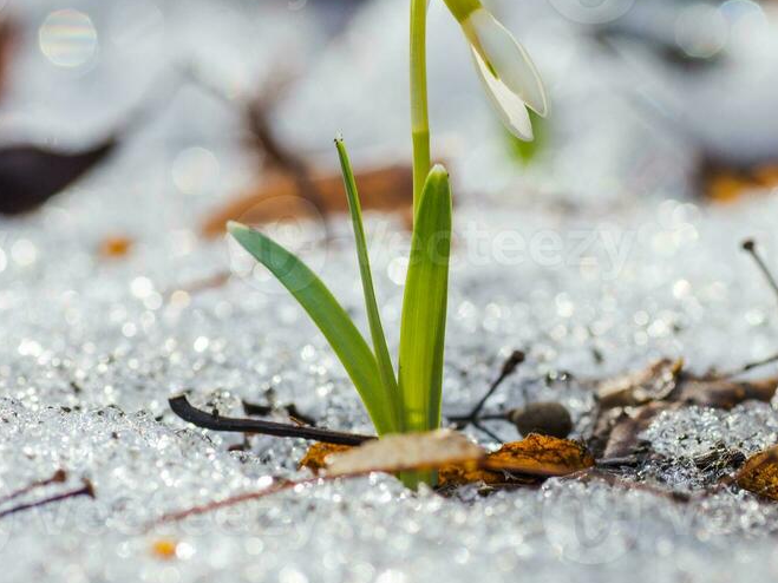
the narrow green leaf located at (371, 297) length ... 5.2 cm
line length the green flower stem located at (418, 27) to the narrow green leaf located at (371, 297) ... 4.8 cm
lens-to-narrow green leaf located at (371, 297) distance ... 36.5 cm
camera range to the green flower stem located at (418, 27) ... 35.6 cm
